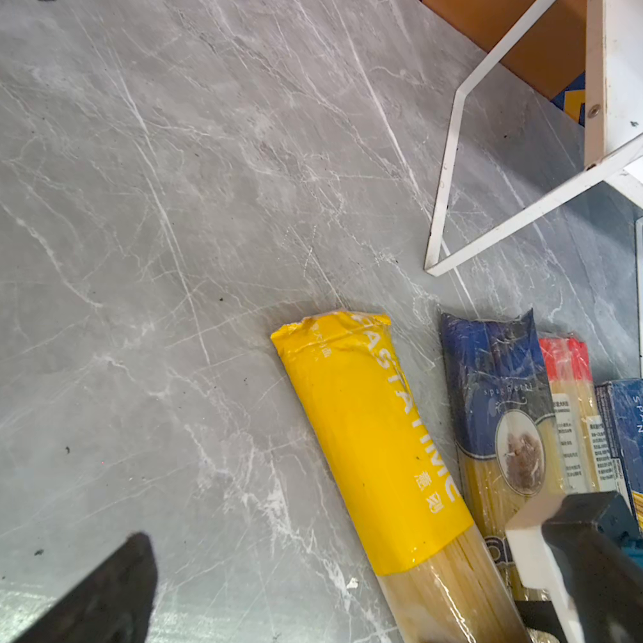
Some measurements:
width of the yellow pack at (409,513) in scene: 62 mm
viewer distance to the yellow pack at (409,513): 245 mm
